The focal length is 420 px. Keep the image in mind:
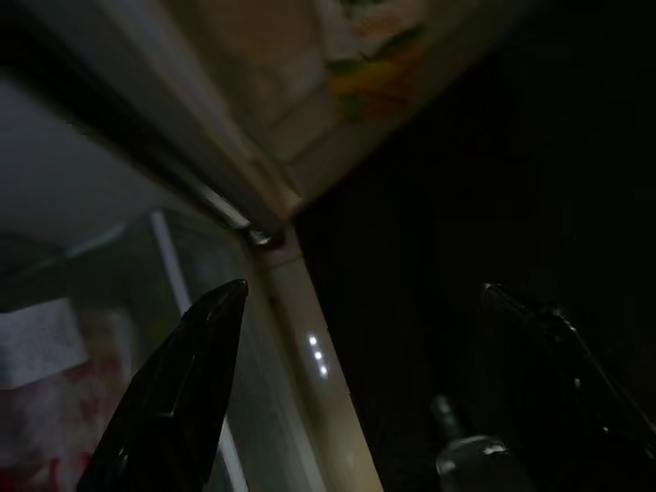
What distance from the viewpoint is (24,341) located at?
0.269 metres

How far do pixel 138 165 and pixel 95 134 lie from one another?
5.4 cm

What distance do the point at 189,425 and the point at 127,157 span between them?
28.9 cm

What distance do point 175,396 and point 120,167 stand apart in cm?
29.3

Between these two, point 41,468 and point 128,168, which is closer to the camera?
point 41,468

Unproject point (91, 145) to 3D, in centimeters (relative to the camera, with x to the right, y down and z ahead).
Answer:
(-16.3, -6.8, 28.2)

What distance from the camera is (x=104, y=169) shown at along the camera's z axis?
0.310 meters

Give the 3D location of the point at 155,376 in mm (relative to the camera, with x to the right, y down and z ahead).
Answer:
(-32, 24, 76)

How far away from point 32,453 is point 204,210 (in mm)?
267

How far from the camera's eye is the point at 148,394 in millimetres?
73

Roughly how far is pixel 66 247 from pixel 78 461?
0.631 feet

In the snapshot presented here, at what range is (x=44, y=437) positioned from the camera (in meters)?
0.251

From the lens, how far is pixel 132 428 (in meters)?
0.067

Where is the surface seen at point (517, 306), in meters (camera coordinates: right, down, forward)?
(0.041, 0.014, 0.093)

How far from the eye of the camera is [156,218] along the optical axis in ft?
1.246

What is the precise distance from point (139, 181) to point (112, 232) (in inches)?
2.72

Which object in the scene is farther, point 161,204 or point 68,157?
point 161,204

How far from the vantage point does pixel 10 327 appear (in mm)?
265

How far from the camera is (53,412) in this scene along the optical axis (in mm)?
261

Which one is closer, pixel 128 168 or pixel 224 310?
pixel 224 310

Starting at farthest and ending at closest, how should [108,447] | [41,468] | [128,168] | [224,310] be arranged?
[128,168], [41,468], [224,310], [108,447]

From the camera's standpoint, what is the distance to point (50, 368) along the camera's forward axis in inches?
10.69

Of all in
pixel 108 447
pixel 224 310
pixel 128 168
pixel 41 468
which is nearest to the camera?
pixel 108 447
